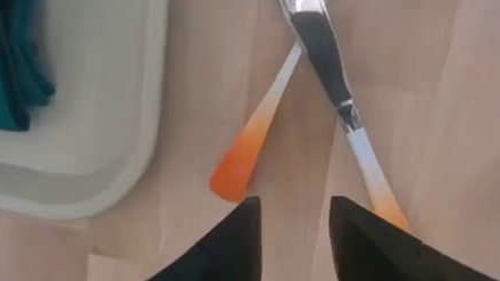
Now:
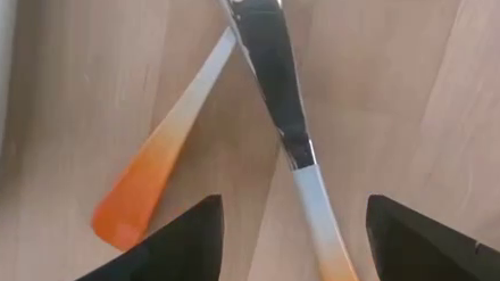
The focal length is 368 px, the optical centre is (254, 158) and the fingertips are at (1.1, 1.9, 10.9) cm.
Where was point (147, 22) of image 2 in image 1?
[240, 44]
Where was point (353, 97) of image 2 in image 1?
[385, 77]
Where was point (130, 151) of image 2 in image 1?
[233, 135]
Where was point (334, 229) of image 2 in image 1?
[379, 173]
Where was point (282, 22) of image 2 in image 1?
[327, 26]
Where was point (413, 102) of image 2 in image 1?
[429, 77]
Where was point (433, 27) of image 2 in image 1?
[439, 24]
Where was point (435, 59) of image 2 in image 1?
[443, 46]
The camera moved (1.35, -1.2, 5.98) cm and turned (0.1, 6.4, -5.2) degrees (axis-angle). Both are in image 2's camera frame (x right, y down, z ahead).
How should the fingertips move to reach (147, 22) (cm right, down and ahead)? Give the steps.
In image 1: (240, 44)
Lens distortion: small
With the camera's turn undone = (240, 44) rotated by (-0.1, -6.4, 5.2) degrees = (209, 41)
Shift in x = 209 - 147 = 62 px
Pixels from centre = 209 - 254 = -45 px
Depth = (focal length · move right - pixels from centre · move ahead) / shift = (368 · 1.35 - (-45) · 5.98) / 62 = (496.8 - (-269.1)) / 62 = 765.9 / 62 = 12.4 cm
Right of the camera = (x - centre x) · depth / focal length = (147 - 254) · 12.4 / 368 = -3.6 cm
Down from the camera = (y - centre y) · depth / focal length = (22 - 158) · 12.4 / 368 = -4.6 cm
From the fingertips = (right, down, depth) - fingertips = (-3.6, -4.6, 12.4) - (1.1, 1.9, 10.9) = (-4.7, -6.5, 1.5) cm
Between the fingers? no
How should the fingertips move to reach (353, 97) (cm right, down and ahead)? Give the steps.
In image 1: (385, 77)
Lens distortion: small
With the camera's turn undone = (385, 77) rotated by (-0.1, -6.4, 5.2) degrees = (347, 90)
Shift in y = 90 - 97 = -7 px, too small to triangulate
Depth by eye ≈ 12.9 cm
Right of the camera = (x - centre x) · depth / focal length = (353 - 254) · 12.9 / 368 = 3.5 cm
Down from the camera = (y - centre y) · depth / focal length = (97 - 158) · 12.9 / 368 = -2.1 cm
From the fingertips = (right, down, depth) - fingertips = (3.5, -2.1, 12.9) - (1.1, 1.9, 10.9) = (2.4, -4.0, 2.0) cm
Between the fingers? no
